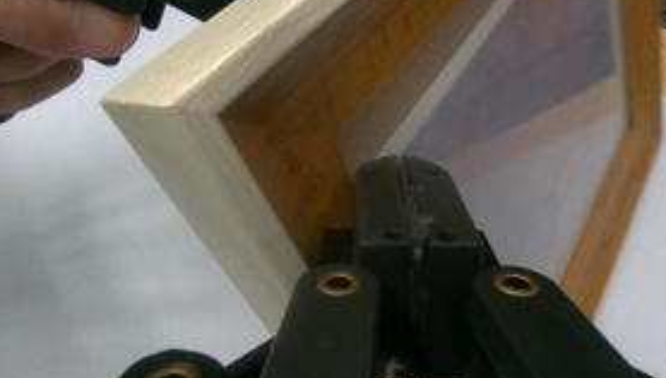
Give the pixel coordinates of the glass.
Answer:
(544,107)

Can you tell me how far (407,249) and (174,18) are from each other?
0.42 meters

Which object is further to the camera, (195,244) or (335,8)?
(195,244)

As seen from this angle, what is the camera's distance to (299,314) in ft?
0.22

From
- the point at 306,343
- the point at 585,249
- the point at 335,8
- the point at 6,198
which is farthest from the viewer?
the point at 6,198

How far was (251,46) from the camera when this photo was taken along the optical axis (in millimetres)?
81

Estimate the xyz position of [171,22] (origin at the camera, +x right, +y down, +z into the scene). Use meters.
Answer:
(-0.134, -0.139, 0.436)

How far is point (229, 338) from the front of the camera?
251 mm

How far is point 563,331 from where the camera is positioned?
0.205 ft

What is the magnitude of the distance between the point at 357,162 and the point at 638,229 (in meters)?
0.22

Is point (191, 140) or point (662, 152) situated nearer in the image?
point (191, 140)

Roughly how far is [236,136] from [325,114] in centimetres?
2.3

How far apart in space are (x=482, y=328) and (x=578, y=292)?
19.5 centimetres

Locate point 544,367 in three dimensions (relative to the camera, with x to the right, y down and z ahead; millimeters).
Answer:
(23, 20, 57)

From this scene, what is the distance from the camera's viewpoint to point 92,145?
13.85 inches

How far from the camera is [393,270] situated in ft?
0.26

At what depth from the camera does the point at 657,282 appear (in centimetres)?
24.7

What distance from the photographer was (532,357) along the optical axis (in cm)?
5.8
